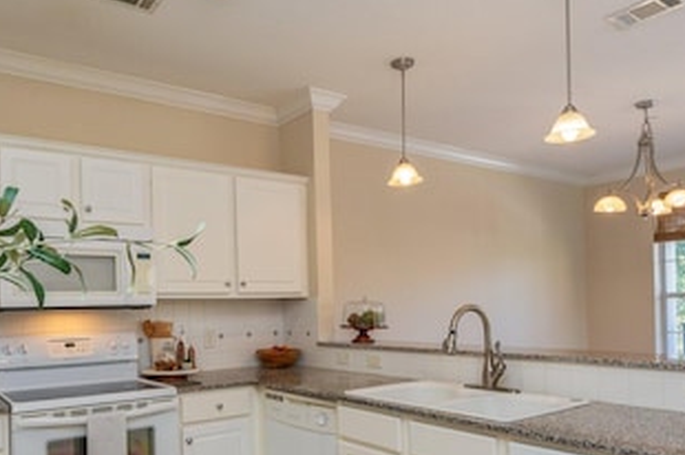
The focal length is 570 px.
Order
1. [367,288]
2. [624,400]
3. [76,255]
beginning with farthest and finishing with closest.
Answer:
[367,288], [76,255], [624,400]

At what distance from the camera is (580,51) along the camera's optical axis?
11.7 ft

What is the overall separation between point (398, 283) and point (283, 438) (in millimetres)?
2160

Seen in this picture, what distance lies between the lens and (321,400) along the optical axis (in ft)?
8.60

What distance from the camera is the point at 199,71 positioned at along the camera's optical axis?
11.2 feet

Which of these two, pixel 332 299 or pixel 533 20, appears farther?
pixel 332 299

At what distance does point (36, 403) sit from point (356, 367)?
1771 mm

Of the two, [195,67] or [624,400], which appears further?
[195,67]

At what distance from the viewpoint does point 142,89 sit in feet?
11.5

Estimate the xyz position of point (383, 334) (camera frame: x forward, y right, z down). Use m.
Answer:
(4.52, 0.30, 0.88)

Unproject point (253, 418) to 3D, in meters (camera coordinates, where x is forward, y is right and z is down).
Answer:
(2.97, -0.50, 1.06)

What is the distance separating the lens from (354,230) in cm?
452

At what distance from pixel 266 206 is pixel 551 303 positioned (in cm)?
388

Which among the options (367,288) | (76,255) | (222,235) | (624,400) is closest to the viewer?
(624,400)

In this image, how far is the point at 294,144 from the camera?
4.01 m

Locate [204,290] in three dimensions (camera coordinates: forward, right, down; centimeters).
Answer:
(321, -82, 38)

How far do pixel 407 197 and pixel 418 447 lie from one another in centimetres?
299

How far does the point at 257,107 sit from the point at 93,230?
3428 millimetres

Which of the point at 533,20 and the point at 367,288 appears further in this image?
the point at 367,288

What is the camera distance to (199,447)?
107 inches

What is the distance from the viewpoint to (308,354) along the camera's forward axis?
369 cm

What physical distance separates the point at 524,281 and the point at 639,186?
1.62 m

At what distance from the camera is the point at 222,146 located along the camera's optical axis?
3844mm
